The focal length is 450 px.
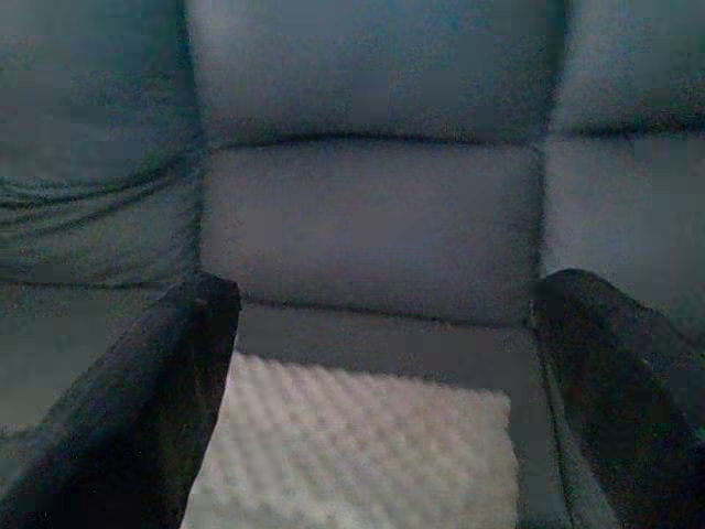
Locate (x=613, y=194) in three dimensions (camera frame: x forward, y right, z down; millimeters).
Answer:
(533, 313, -79)

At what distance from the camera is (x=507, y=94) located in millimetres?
546

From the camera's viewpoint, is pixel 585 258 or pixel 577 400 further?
pixel 585 258

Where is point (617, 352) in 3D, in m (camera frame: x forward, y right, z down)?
(0.070, 0.042, 0.015)

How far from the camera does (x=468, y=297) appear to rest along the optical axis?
59.7cm

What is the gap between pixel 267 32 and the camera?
0.57 metres

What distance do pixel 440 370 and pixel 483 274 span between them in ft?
0.48

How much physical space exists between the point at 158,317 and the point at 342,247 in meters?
0.55

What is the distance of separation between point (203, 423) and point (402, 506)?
30.4cm

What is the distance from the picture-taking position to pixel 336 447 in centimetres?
37.8

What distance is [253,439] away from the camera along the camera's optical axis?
391 millimetres

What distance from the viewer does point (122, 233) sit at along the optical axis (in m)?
0.70

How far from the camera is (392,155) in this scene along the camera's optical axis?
60.6 cm

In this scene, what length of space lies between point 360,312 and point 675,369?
58.2cm

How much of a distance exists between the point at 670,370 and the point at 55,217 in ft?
2.70

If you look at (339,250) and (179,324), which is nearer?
(179,324)

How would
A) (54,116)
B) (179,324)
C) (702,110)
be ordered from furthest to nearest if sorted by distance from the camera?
(54,116), (702,110), (179,324)

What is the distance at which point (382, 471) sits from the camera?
35.8 cm

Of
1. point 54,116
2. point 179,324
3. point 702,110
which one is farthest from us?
point 54,116

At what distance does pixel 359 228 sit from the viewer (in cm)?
61.9

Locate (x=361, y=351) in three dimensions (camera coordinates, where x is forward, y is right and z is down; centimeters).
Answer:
(57.0, 1.0, 11.7)

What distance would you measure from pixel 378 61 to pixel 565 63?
0.22 m
